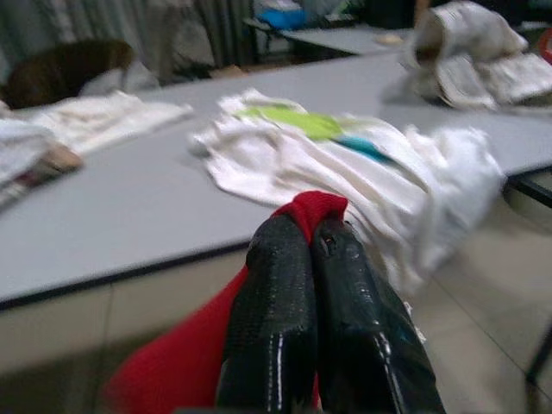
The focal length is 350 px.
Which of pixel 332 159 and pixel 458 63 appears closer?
pixel 332 159

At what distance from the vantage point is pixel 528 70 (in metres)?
0.545

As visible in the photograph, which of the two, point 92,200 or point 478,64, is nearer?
point 92,200

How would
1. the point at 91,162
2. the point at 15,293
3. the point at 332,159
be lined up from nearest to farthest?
the point at 15,293
the point at 332,159
the point at 91,162

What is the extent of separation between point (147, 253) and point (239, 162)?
16.9 centimetres

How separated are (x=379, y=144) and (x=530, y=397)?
0.837 meters

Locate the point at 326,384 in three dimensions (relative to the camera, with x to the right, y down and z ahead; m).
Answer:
(0.008, 0.031, 0.061)

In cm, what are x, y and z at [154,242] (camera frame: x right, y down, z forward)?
(-12.1, 3.4, 34.2)

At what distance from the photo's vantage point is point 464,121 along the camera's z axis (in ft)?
1.738

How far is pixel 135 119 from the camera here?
0.661 metres

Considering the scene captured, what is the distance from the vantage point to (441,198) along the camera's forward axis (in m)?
0.354

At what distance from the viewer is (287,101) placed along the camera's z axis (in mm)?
627

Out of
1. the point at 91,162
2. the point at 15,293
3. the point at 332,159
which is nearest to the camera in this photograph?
the point at 15,293

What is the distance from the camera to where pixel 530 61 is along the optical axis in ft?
1.813

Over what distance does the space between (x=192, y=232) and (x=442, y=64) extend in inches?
18.22

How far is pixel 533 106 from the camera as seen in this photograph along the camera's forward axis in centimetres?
53.6

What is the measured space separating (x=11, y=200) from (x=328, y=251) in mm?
507

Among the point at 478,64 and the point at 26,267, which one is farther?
the point at 478,64

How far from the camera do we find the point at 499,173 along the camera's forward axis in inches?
15.53

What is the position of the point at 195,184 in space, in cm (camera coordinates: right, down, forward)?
(-10.3, -2.9, 43.7)

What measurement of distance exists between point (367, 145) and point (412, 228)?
0.113 meters

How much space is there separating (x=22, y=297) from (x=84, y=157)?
1.007 ft

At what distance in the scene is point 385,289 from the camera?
6.5cm
